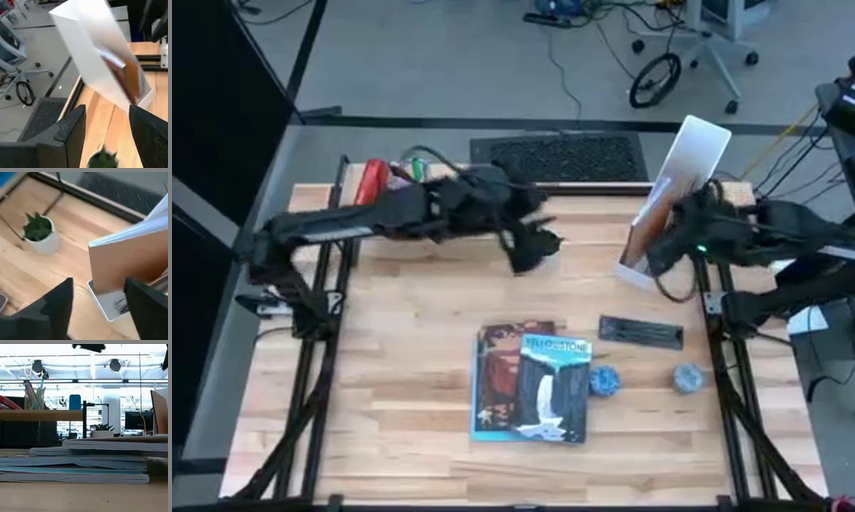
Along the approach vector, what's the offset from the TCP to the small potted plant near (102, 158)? Roughly 16.5 centimeters.
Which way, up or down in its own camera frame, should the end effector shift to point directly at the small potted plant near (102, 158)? It has to go down to point at the small potted plant near (102, 158).
